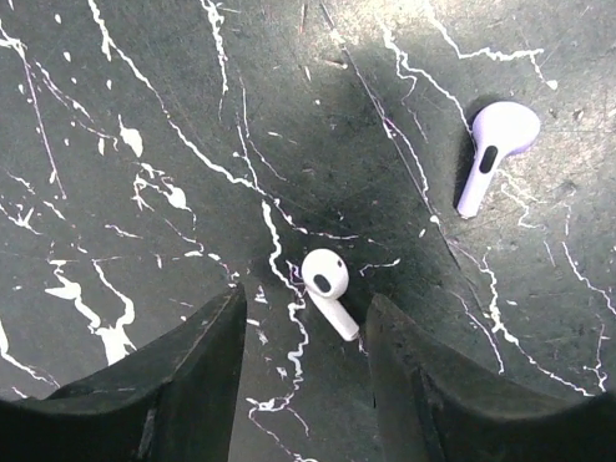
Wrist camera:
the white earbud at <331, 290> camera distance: 154mm
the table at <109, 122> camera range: 151mm
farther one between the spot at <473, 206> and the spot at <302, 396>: the spot at <302, 396>
